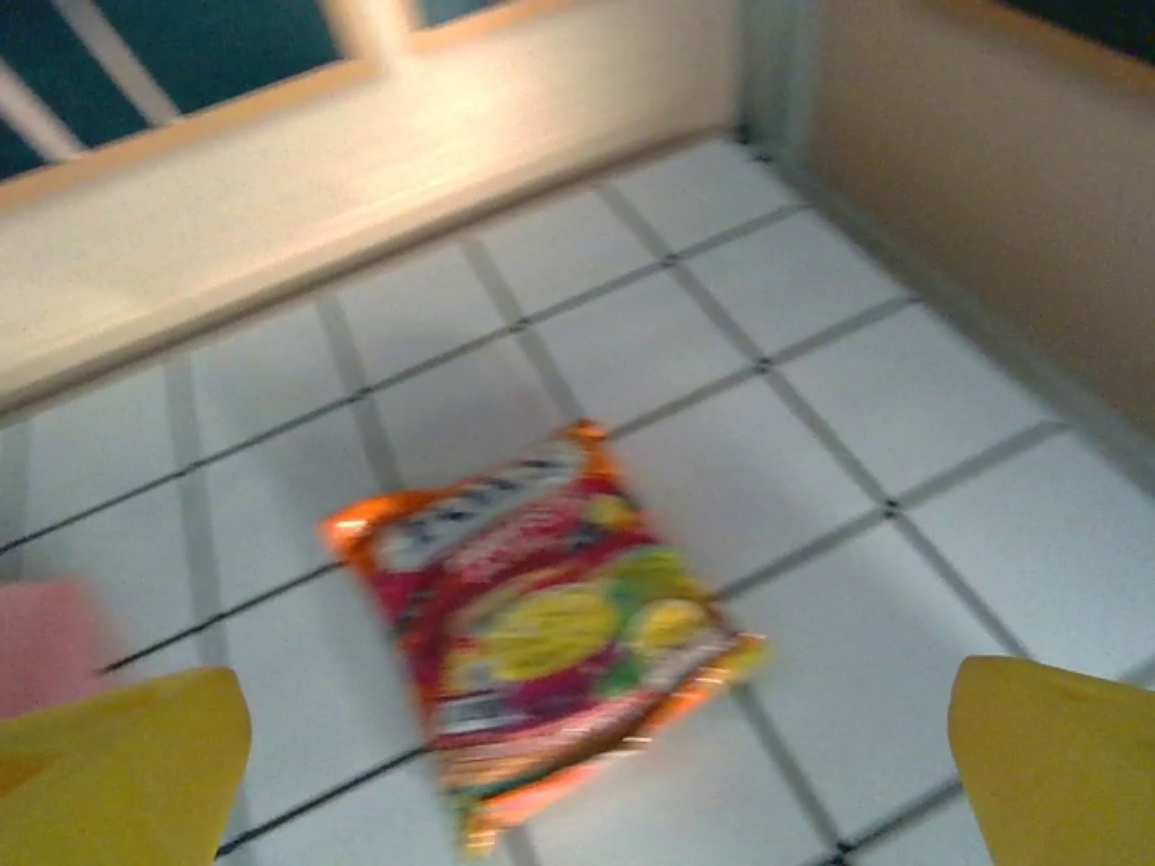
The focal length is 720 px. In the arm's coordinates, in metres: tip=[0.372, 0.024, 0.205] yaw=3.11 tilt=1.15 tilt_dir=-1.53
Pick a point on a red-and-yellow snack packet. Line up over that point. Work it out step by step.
Red-and-yellow snack packet: at (544, 632)
Where the gripper would land: below the picture
Gap right in the picture ≈ -0.043 m
Gap up in the picture ≈ 0.083 m
Picture right, in the arm's axes = (cos(yaw), sin(yaw)) = (cos(3.11), sin(3.11)) = (-1.000, 0.032)
Picture up, in the arm's axes = (-sin(yaw), cos(yaw)) = (-0.032, -1.000)
Move = gap right × picture right + gap up × picture up = -0.043 × (-1.000, 0.032) + 0.083 × (-0.032, -1.000) = (0.040, -0.084) m
New position = tip + move = (0.372, 0.024) + (0.040, -0.084) = (0.412, -0.060) m
Length of the move = √(0.040² + (-0.084)²) = 0.093 m
Already lined up (within 0.02 m)? 0.093 ≥ 0.02, so no
